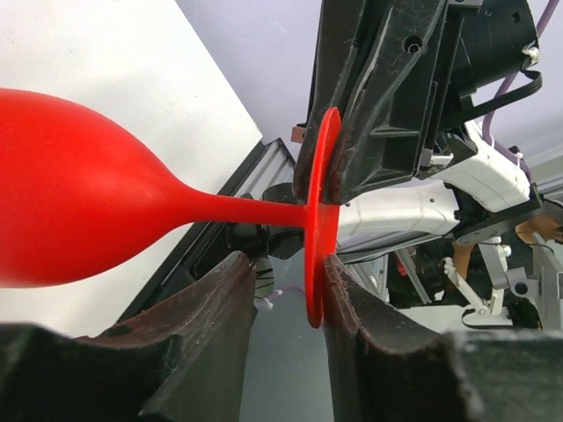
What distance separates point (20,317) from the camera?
31.3cm
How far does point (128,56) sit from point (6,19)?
14.6cm
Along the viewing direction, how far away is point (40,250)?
11.3cm
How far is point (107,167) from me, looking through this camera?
11.7cm
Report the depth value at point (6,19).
39.2cm
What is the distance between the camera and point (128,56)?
51.8cm
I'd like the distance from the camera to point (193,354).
6.3cm
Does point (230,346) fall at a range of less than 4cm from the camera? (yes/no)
No
